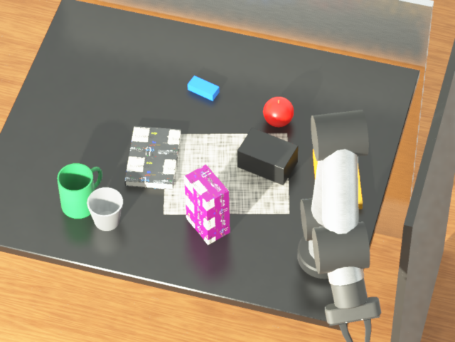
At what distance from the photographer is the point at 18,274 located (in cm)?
521.7

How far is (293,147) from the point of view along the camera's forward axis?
4.387m

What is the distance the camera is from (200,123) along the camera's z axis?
4.527m

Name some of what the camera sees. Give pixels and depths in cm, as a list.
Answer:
- book (153, 157): 443.4 cm
- cup (105, 208): 435.2 cm

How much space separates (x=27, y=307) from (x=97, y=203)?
917mm

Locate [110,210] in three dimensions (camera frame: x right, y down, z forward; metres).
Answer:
(-0.289, 0.098, 4.356)

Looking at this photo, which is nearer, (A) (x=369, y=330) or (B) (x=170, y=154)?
(A) (x=369, y=330)

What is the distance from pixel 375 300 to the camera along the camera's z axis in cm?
376.0

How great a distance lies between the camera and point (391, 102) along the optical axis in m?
4.559

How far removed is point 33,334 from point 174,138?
3.068ft

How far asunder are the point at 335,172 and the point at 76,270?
1.683 metres

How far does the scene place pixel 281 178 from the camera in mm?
4380

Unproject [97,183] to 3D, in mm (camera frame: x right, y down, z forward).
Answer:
(-324, 31, 4374)

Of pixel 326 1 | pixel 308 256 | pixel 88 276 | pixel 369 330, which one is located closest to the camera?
pixel 369 330

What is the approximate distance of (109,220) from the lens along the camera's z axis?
14.040ft

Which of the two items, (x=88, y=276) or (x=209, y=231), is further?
(x=88, y=276)

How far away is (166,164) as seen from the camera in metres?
4.421

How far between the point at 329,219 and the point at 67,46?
49.02 inches
